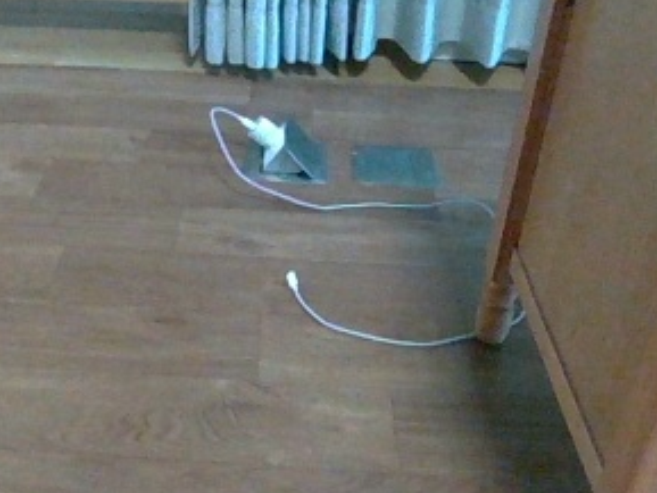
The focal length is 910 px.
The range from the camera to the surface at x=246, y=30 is 1.58 m.
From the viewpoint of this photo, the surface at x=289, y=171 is 1.33 m away.
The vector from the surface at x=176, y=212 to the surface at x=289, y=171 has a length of 0.20 m.
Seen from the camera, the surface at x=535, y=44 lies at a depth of 0.83 m.
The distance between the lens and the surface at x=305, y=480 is 0.83 m.
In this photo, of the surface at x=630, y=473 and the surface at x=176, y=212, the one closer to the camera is the surface at x=630, y=473.
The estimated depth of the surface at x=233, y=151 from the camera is 1.38 m.
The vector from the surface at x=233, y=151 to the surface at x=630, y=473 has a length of 0.90 m.
